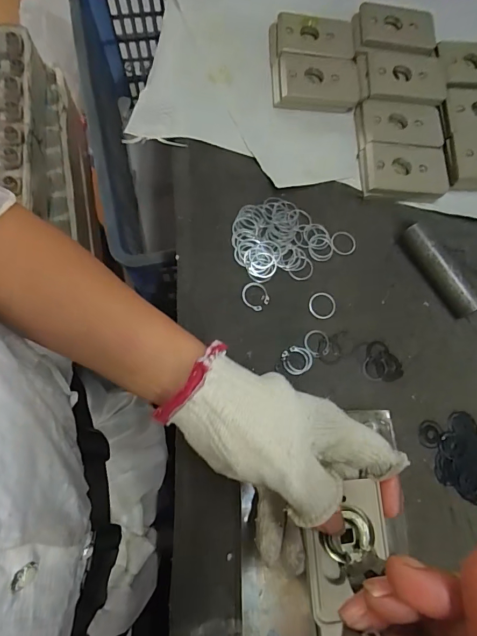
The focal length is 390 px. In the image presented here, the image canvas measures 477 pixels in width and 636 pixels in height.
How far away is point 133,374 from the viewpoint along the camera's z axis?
0.800 ft

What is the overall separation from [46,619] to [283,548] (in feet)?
0.43

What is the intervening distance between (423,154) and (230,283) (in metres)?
0.22

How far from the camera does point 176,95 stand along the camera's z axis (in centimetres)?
40.3

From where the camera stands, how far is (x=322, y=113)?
0.40 metres

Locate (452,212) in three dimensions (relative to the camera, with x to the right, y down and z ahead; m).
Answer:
(0.206, -0.100, 0.375)

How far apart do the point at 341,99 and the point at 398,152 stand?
3.13 inches

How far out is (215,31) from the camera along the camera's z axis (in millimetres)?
426

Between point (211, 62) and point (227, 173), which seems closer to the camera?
point (227, 173)

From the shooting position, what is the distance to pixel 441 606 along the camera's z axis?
11.6 centimetres

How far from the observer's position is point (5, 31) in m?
0.71

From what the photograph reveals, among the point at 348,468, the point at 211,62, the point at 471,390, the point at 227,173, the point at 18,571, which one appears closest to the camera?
the point at 18,571

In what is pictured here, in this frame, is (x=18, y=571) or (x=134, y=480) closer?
(x=18, y=571)

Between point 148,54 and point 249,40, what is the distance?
1.326ft

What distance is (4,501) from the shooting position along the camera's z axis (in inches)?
6.98

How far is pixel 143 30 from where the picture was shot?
0.70 meters

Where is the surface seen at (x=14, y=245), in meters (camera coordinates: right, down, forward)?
(-0.149, -0.047, 0.274)

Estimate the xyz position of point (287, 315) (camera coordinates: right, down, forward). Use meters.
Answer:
(0.042, -0.001, 0.334)

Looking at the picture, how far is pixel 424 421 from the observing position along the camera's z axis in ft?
1.04

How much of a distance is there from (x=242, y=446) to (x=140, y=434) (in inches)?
7.57

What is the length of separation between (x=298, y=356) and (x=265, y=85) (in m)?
0.28

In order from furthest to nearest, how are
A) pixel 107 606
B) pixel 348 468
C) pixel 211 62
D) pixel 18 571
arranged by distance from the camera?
pixel 211 62
pixel 107 606
pixel 348 468
pixel 18 571

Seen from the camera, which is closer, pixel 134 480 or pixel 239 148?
pixel 134 480
